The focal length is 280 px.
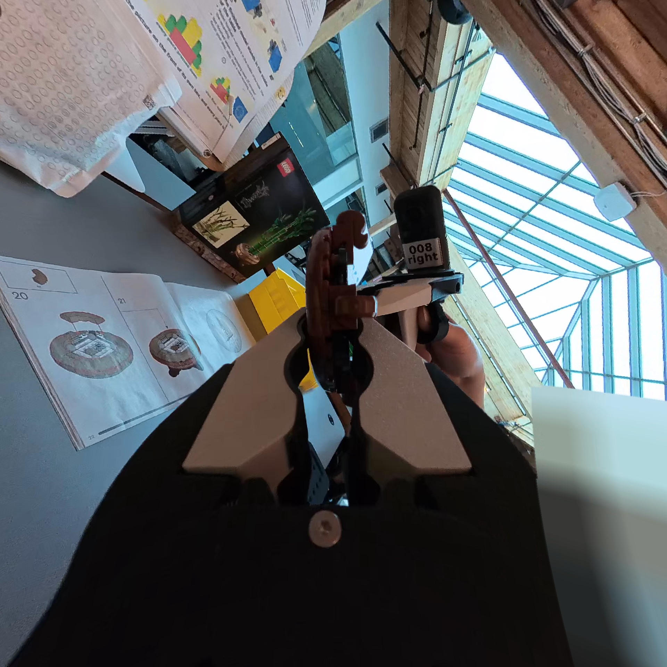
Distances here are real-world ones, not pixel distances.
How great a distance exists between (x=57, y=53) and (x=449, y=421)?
436 millimetres

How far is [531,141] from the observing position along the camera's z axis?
4716 millimetres

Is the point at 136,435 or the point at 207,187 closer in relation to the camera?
the point at 136,435

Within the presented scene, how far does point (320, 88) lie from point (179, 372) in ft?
19.237

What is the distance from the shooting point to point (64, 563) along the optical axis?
0.178m

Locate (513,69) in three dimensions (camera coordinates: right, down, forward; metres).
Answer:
(1.459, -2.136, 2.263)

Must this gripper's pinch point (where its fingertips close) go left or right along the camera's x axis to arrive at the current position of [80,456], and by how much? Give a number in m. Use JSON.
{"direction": "left", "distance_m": 0.193}

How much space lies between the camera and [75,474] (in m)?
0.206

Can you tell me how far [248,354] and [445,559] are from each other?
0.078 metres

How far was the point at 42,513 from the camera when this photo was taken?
18.0 centimetres

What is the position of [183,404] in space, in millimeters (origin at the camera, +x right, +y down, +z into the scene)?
(-43, 20, 80)

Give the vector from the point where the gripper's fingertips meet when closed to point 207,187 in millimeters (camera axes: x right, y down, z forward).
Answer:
(-233, -256, 367)

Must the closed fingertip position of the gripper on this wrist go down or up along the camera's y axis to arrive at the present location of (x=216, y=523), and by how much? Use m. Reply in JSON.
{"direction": "down", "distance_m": 0.049}

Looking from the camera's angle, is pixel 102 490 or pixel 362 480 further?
pixel 362 480

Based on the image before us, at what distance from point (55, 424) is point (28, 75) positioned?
0.306m

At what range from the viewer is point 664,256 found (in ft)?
6.407

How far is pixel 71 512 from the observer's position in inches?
7.59

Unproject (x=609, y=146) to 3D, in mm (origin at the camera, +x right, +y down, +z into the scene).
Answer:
(1912, -1300, 1941)

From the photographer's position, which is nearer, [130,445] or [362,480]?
[130,445]

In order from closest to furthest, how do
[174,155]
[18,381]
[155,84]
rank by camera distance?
[18,381]
[155,84]
[174,155]

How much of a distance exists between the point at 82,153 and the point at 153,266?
0.479 ft

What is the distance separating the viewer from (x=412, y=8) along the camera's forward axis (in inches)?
149.76

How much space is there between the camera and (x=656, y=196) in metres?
1.860

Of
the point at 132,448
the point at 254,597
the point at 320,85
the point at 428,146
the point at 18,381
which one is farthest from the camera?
the point at 428,146

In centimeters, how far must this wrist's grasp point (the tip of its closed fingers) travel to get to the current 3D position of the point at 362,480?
33.7

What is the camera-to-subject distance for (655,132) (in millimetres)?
1873

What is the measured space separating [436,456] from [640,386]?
7266mm
